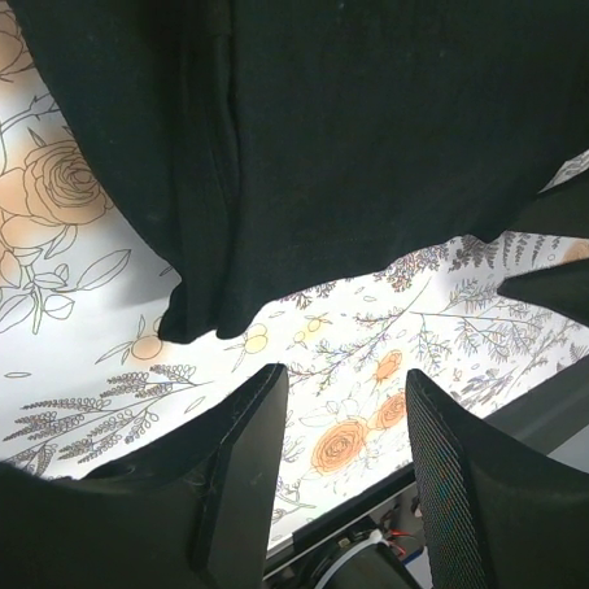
<question>am I lined up on the black cloth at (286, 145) to within 20 millimeters
(Y/N)</question>
<answer>N</answer>
<question>In gripper-forward terms, how far away is the black cloth from the tips?</question>
<answer>Still 58 millimeters.</answer>
